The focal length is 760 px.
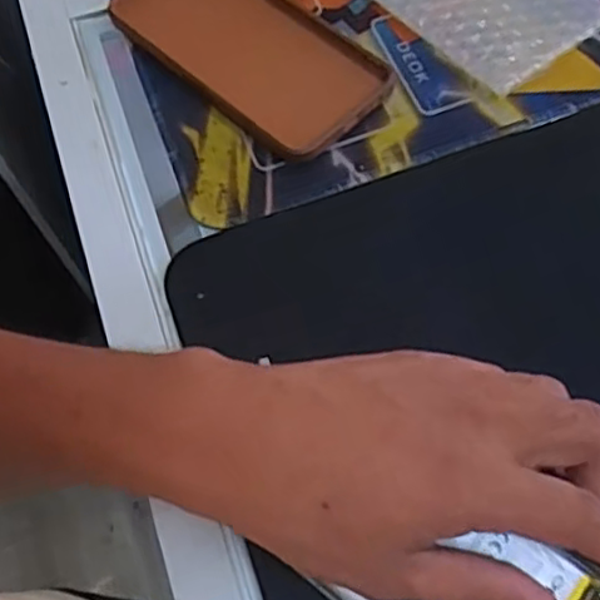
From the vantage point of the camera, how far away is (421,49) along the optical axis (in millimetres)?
409

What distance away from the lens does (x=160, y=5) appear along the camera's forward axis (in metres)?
0.433

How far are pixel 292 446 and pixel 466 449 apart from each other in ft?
0.190

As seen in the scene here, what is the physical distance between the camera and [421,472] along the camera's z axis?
246mm

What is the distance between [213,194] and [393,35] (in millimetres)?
138

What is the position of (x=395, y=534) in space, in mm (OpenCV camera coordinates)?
(31, 77, 248)

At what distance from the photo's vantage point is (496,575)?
0.261 m

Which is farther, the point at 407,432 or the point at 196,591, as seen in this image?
the point at 196,591

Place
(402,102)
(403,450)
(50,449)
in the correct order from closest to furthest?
(403,450), (50,449), (402,102)

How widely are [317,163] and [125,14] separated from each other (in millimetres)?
145

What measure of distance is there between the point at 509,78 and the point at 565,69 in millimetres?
32

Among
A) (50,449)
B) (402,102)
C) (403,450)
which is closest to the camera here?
(403,450)

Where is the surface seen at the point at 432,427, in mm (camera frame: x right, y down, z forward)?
(45, 43, 252)

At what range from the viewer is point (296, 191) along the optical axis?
0.380 meters

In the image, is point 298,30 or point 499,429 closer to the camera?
point 499,429

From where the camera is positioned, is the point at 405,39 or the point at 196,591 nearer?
the point at 196,591

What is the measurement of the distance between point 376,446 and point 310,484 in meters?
0.025

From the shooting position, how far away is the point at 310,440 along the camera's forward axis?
25.0 centimetres

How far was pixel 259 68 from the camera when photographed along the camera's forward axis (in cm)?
42.5

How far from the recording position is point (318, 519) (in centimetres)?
24.7

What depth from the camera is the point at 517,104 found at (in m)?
0.402

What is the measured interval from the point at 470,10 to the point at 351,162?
0.385ft

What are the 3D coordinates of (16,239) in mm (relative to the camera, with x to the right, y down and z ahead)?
(-421, -90, 1146)
